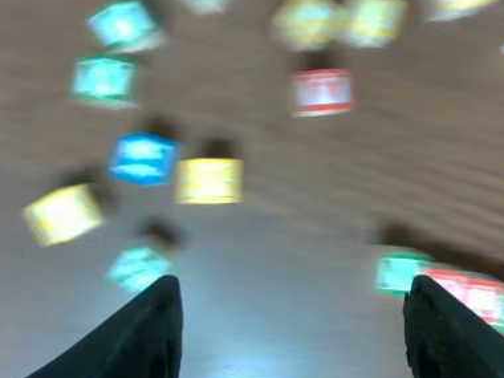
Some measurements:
### Is the strip of image to the left of the blue cube at 143,158 wider than the strip to its right?
no

### Would moving the yellow block at 208,175 rightward in the camera view bring it horizontally closer to the green cube at 125,27?
no

### If the wrist camera were aimed at the green cube at 125,27, which way should it pan to aim at the yellow block at 208,175, left or right?
right

### If the image were displayed upside down on a monitor, which of the yellow block at 208,175 or the green cube at 125,27 would a viewer see further up the screen?
the yellow block

### If this photo were rotated a quarter turn clockwise, which part would the blue cube at 143,158 end up in, top or bottom?
top

